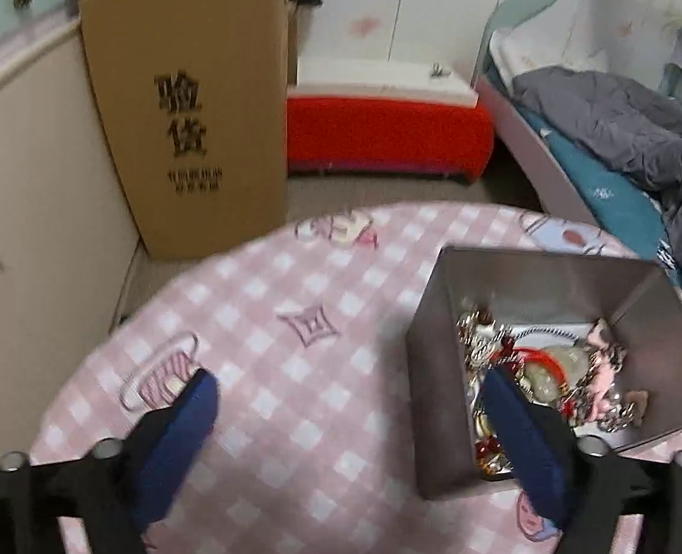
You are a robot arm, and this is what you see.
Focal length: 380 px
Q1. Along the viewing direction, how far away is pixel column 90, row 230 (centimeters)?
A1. 75.7

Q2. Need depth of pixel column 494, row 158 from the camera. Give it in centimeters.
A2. 155.1

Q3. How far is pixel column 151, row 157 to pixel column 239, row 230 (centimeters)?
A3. 33.0

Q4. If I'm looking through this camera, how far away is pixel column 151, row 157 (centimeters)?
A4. 81.2

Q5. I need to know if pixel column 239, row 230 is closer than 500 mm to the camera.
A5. Nope

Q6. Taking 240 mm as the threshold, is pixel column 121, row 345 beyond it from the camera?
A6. Nope

